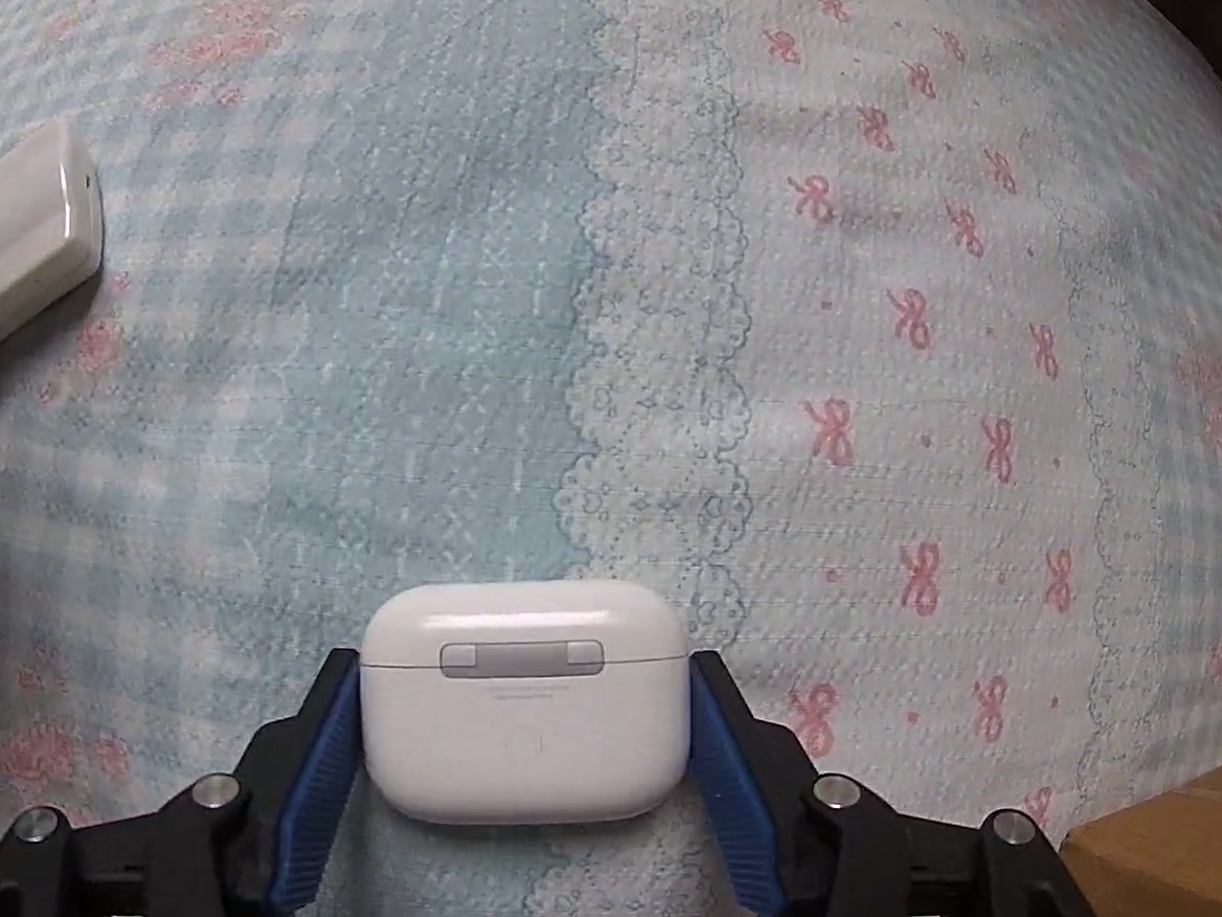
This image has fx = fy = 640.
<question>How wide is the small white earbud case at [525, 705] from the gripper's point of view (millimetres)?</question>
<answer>~55 mm</answer>
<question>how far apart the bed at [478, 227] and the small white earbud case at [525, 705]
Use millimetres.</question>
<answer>~99 mm</answer>
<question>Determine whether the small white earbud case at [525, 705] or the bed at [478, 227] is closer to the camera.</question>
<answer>the small white earbud case</answer>
